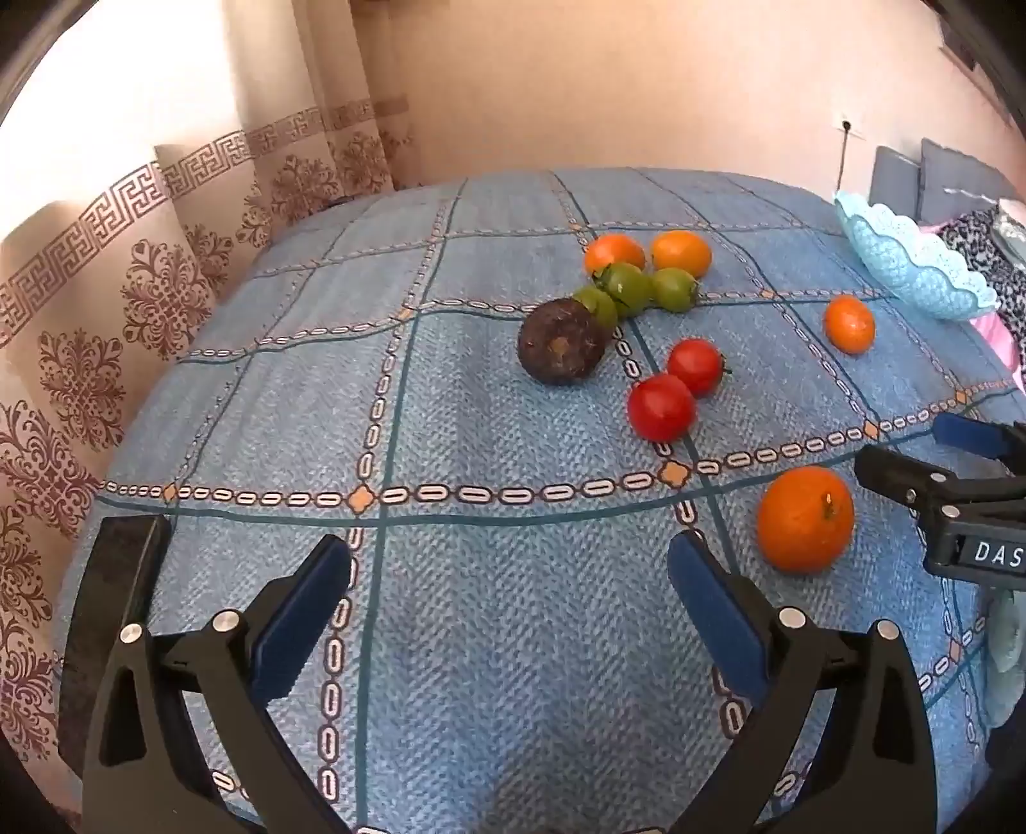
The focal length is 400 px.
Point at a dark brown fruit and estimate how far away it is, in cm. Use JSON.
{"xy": [561, 346], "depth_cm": 17.2}
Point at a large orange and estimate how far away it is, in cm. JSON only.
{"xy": [807, 510], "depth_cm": 9.8}
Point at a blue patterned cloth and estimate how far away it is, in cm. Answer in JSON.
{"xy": [511, 667], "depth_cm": 10.5}
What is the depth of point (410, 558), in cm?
13.1
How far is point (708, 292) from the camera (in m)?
0.232
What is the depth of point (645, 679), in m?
0.098
